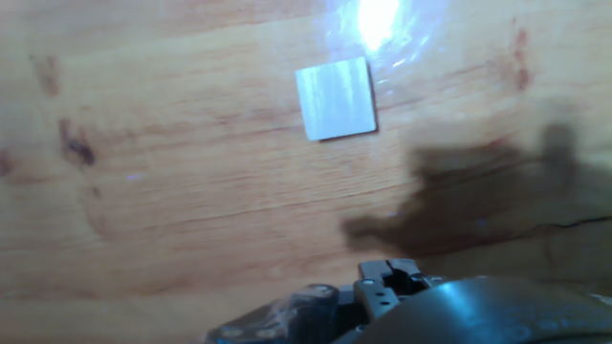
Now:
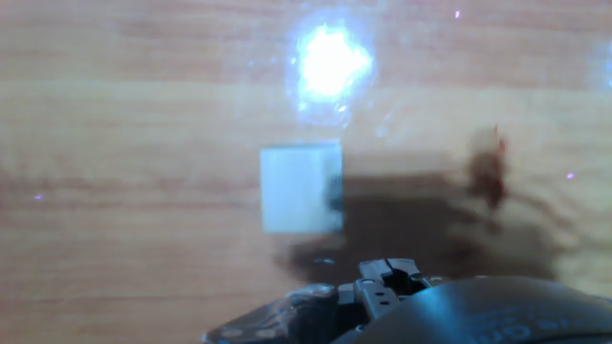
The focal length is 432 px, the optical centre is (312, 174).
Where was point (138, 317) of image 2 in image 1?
[218, 234]
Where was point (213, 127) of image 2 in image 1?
[256, 64]
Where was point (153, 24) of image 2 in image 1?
out of view
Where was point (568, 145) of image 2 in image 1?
[585, 27]
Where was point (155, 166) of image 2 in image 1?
[213, 106]
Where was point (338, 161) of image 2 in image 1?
[363, 70]
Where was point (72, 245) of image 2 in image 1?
[158, 181]
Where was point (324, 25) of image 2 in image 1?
out of view
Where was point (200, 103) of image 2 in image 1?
[242, 45]
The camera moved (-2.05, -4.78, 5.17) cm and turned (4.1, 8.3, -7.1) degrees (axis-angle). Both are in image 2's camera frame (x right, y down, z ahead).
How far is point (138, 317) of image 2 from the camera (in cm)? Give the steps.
Match in image 1: (218, 234)
Lens distortion: small
With the camera's turn undone = (218, 234) rotated by (-4.1, -8.3, 7.1) degrees = (139, 252)
Parallax in y = 252 - 317 = -65 px
Pixels from centre = 252 - 174 = 78 px
Depth = (focal length · move down - pixels from centre · move ahead) / parallax = (432 · (-4.78) - 78 · 5.17) / (-65) = (-2064.96 - 403.26) / (-65) = -2468.22 / (-65) = 38.0 cm
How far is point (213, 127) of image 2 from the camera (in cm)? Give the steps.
Match in image 1: (256, 64)
Lens distortion: small
With the camera's turn undone = (256, 64) rotated by (-4.1, -8.3, 7.1) degrees = (205, 84)
Parallax in y = 84 - 127 = -43 px
Pixels from centre = 84 - 174 = -90 px
Depth = (focal length · move down - pixels from centre · move ahead) / parallax = (432 · (-4.78) - (-90) · 5.17) / (-43) = (-2064.96 - (-465.3)) / (-43) = -1599.66 / (-43) = 37.2 cm
